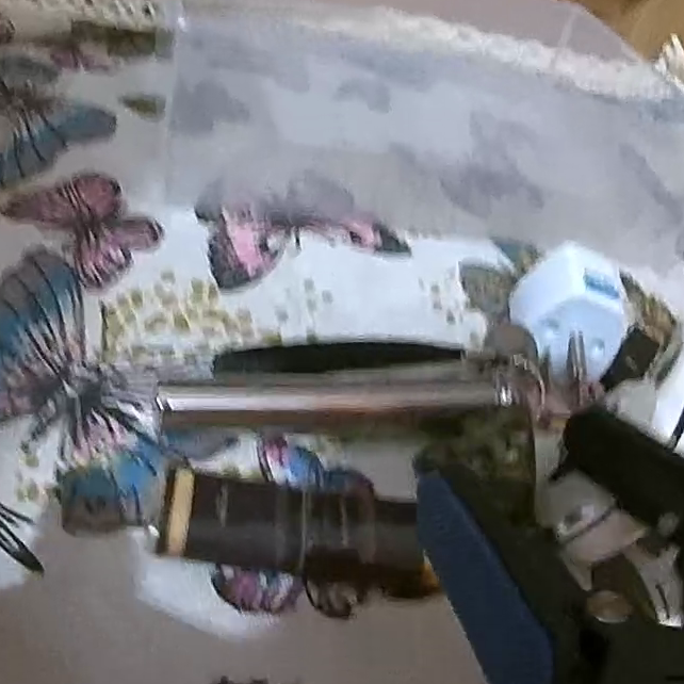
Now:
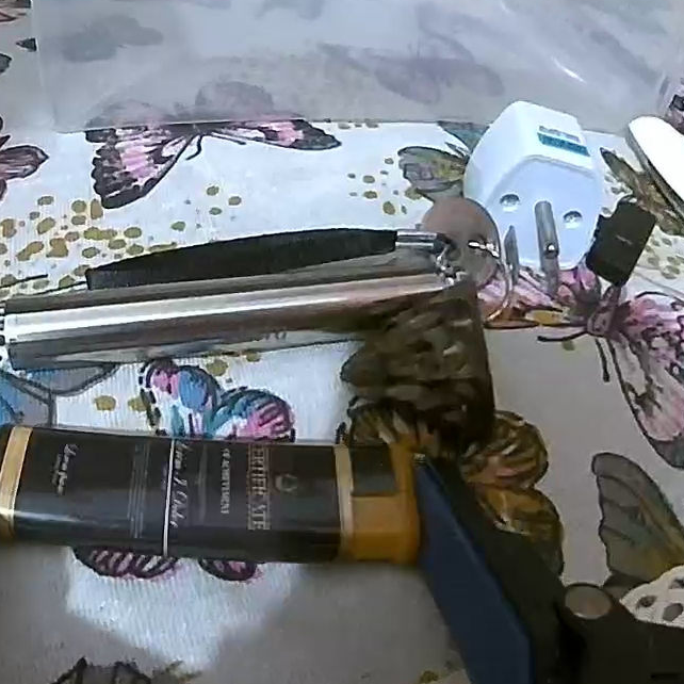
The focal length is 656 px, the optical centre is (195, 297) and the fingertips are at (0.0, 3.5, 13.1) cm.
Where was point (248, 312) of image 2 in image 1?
[346, 408]
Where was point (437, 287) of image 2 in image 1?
[495, 401]
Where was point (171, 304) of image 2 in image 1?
[284, 393]
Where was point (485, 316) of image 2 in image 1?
[533, 431]
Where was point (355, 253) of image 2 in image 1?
[427, 361]
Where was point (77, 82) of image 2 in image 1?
[184, 157]
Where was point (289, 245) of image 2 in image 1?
[374, 350]
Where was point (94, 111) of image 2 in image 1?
[201, 189]
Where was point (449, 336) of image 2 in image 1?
[507, 446]
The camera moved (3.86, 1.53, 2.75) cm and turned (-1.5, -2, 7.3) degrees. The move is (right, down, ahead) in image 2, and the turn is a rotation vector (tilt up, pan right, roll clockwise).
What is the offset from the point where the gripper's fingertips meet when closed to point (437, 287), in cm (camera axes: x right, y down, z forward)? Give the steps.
Match in image 1: (495, 401)
Lens distortion: too large to triangulate
Depth by eye ≈ 13.9 cm
Right of the camera ≈ 5.4 cm
Down from the camera ≈ -0.2 cm
Offset = (right, down, depth) - fingertips = (5.4, -0.2, 13.9) - (0.0, 3.5, 13.1) = (5.4, -3.7, 0.8) cm
Would the fingertips close on that exact spot? no
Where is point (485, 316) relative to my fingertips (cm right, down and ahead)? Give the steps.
Match in image 1: (533, 431)
Lens distortion: too large to triangulate
Depth by eye ≈ 15.4 cm
Right of the camera ≈ 7.3 cm
Down from the camera ≈ 0.5 cm
Offset = (right, down, depth) - fingertips = (7.3, 0.5, 15.4) - (0.0, 3.5, 13.1) = (7.3, -3.0, 2.3) cm
Would the fingertips close on that exact spot? no
